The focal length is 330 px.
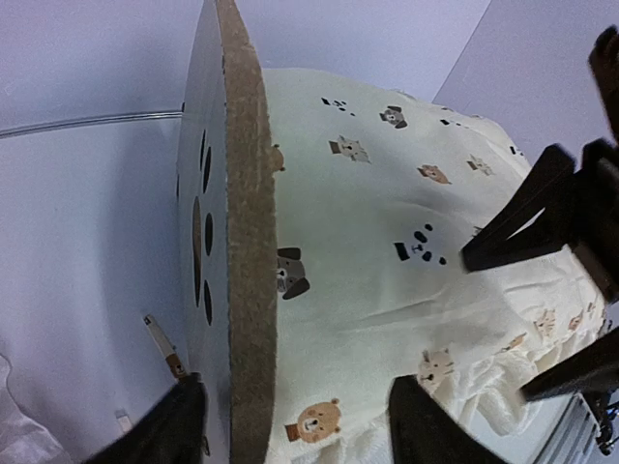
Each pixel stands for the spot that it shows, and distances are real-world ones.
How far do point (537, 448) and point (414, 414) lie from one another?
0.447m

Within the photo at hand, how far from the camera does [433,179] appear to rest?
0.803 ft

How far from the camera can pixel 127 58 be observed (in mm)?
428

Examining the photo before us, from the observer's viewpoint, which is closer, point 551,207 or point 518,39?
point 551,207

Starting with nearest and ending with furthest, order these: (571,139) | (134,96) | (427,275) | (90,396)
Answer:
(427,275) < (90,396) < (134,96) < (571,139)

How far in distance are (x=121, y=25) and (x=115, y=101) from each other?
0.133 meters

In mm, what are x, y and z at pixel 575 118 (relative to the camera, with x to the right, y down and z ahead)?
(623, -244, 535)

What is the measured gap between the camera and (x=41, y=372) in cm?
20.8

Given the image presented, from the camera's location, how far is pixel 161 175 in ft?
1.342

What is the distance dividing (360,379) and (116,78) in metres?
0.544

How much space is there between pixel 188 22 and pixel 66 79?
8.53 inches

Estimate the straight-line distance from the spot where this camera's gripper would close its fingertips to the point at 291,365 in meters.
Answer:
0.058

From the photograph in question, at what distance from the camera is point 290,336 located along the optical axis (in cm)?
15.8

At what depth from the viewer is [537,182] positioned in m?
0.138

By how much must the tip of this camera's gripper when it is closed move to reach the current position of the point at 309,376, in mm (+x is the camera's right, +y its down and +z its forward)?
(5, 19, 54)

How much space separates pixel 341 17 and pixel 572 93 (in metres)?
0.547

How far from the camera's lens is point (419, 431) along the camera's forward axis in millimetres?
70

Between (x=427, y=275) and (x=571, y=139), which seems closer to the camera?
(x=427, y=275)

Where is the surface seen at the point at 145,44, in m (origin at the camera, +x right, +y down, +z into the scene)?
(-0.245, -0.287, 0.427)

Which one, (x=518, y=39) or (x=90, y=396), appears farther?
(x=518, y=39)

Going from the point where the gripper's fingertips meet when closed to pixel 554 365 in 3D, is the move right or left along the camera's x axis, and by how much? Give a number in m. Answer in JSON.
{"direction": "right", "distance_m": 0.100}

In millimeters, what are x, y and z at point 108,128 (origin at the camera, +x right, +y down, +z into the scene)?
(-297, -153, 436)

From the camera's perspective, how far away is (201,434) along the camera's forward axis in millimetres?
89

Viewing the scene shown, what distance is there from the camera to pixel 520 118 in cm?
65.5

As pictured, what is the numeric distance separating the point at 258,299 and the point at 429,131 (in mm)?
286

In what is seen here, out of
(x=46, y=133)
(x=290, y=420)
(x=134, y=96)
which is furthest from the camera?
(x=134, y=96)

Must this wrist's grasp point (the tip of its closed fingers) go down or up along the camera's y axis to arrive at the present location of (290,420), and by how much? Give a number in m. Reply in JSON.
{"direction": "down", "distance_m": 0.039}
